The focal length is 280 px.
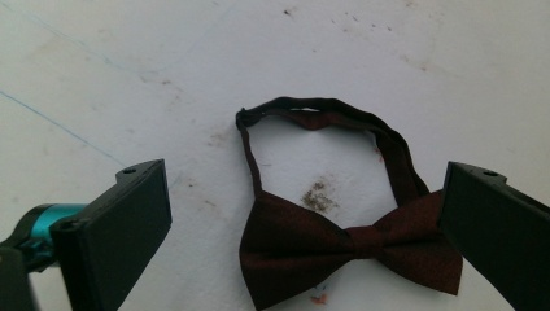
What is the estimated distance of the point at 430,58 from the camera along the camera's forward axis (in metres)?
0.230

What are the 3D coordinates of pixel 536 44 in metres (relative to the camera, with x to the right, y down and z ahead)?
(0.236, -0.100, 0.253)

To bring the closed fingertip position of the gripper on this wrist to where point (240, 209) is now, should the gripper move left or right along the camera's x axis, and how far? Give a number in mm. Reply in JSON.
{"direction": "left", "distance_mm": 30}

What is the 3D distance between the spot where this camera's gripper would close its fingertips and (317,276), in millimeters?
59

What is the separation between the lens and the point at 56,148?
0.551ft

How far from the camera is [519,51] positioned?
9.71 inches

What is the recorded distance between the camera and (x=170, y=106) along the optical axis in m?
0.187

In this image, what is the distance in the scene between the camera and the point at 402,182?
0.581 feet

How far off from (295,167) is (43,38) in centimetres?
19.8

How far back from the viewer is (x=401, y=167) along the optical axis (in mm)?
178

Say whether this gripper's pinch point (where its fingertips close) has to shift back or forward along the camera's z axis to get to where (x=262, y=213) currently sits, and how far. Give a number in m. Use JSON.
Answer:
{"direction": "forward", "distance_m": 0.018}

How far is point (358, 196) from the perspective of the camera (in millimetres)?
177

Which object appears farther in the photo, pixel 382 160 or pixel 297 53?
pixel 297 53

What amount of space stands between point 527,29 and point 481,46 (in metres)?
0.059

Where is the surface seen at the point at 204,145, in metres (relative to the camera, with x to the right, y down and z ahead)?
(-0.045, -0.006, 0.179)

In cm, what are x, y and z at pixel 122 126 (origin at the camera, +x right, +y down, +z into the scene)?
(-9.7, -1.9, 17.8)

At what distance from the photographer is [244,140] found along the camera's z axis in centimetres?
17.3

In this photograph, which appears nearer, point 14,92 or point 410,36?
point 14,92

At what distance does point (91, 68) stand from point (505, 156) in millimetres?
299

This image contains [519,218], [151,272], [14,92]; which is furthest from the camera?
[14,92]

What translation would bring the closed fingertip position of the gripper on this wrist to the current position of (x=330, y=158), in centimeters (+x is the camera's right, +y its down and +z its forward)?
(2.6, -0.5, 7.1)

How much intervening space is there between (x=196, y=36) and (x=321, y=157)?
13.0cm

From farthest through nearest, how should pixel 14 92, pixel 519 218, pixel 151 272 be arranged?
1. pixel 14 92
2. pixel 151 272
3. pixel 519 218

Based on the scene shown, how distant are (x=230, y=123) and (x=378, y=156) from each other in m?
0.101

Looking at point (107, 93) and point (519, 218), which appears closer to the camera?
point (519, 218)

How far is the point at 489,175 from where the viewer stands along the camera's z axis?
0.083 metres

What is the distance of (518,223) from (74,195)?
19.6 cm
